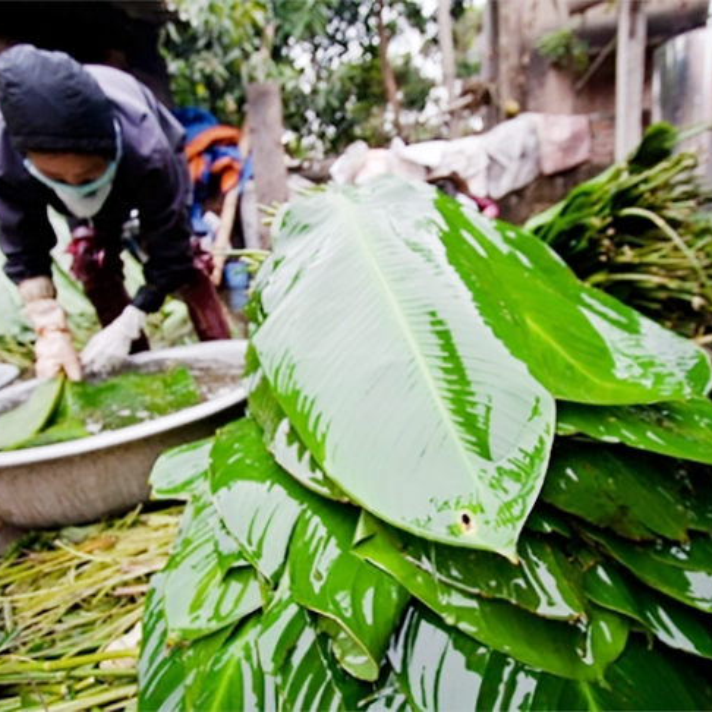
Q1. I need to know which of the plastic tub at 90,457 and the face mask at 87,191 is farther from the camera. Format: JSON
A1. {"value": "face mask"}

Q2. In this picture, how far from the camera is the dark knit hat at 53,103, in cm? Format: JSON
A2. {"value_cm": 115.1}

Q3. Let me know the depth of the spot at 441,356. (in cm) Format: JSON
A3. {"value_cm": 67.4}

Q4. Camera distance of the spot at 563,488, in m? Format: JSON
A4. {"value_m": 0.656}

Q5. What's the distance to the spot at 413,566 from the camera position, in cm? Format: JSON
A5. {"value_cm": 63.3}

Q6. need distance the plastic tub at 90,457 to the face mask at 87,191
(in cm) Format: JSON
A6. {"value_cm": 71.6}

